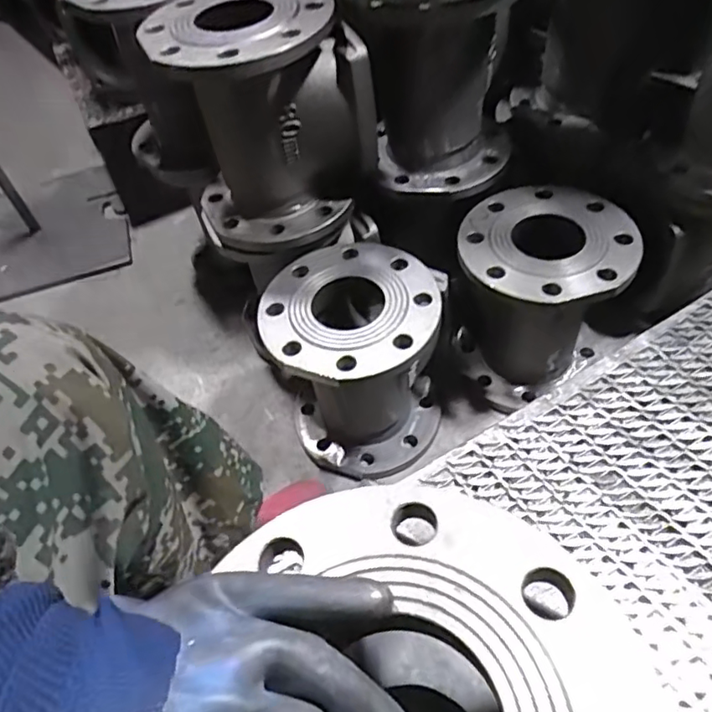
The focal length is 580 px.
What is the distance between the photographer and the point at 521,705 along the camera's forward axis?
210 mm

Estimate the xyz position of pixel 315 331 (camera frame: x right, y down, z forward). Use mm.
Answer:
(-42, -26, 603)

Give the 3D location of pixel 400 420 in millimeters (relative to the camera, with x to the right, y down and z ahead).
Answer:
(57, 81, 733)

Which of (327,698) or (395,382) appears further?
(395,382)

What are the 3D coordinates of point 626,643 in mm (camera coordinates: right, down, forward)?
(194, 206, 415)

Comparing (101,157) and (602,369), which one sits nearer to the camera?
(602,369)

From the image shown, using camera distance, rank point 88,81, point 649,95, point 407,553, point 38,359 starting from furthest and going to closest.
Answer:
point 88,81 > point 649,95 > point 38,359 > point 407,553

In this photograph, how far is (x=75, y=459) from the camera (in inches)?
12.02

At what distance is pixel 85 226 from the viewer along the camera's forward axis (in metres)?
1.105

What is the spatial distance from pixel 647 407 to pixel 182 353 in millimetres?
650

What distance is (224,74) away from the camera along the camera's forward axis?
52.4 cm

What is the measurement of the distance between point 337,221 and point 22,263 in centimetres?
72.0

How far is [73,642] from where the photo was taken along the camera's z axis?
0.706 ft

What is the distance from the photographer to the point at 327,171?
0.651 m

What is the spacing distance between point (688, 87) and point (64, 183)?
1060 millimetres

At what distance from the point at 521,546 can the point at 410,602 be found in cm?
5.5

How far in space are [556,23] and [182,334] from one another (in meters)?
0.661

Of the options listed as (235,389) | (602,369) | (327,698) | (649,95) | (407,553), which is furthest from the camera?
(235,389)

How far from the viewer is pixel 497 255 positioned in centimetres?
63.5

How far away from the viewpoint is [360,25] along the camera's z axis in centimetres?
56.2

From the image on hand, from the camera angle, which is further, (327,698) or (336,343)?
(336,343)

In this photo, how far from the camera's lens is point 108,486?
1.020 ft

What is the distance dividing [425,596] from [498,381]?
22.67 inches
